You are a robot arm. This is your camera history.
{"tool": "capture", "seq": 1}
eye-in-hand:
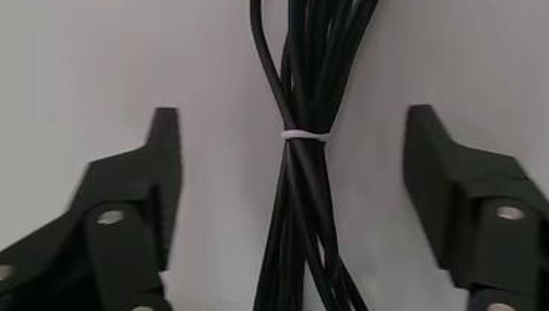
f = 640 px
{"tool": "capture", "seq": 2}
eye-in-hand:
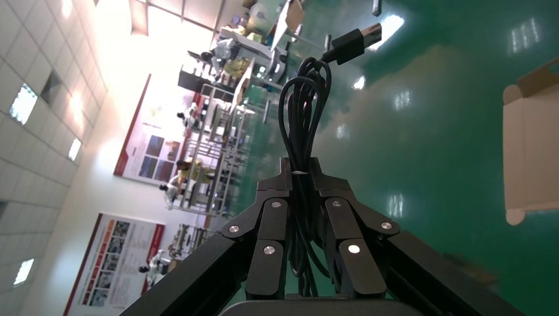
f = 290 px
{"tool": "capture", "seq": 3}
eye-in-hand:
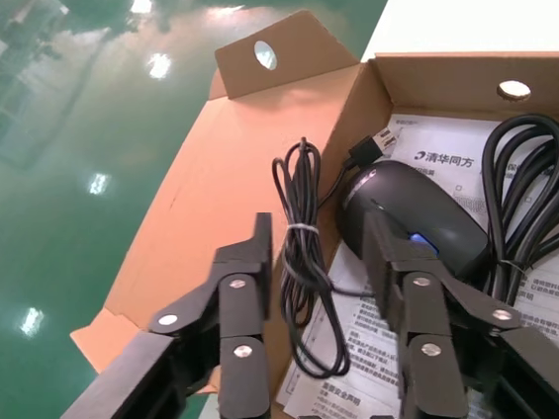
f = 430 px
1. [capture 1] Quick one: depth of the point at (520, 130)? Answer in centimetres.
19.3 cm
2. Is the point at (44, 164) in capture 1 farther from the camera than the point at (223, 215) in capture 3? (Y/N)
N
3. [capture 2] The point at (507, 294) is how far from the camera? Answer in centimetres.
55.5 cm
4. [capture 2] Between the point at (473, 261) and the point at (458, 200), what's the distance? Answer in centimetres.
14.6 cm
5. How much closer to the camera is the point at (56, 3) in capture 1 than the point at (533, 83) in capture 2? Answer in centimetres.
32.5 cm
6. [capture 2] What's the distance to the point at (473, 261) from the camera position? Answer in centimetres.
63.6 cm
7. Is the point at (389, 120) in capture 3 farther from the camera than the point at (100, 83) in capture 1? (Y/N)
Y
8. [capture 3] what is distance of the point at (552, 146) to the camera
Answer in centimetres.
25.0 cm
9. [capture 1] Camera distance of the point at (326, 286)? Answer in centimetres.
19.0 cm
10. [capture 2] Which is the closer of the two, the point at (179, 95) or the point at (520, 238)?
the point at (520, 238)
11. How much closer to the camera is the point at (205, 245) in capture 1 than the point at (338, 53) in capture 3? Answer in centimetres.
8.9 cm
